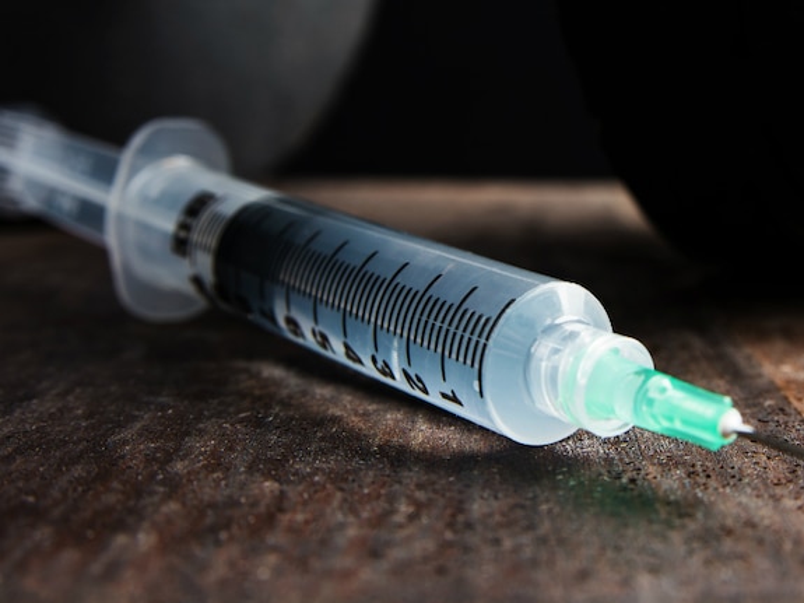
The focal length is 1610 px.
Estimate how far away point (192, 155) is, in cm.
25.1
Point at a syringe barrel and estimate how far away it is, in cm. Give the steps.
Position in the image: (402, 308)
Opposite edges: (175, 224), (628, 421)
Apparent size = √((628 - 175)² + (421 - 224)²) = 494 px
Real size ≈ 6.0 cm
Distance from the camera = focal length × real size / apparent size = 1610 × 6.0 / 494 = 19.6 cm
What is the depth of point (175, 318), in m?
0.243
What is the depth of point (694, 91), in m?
0.233
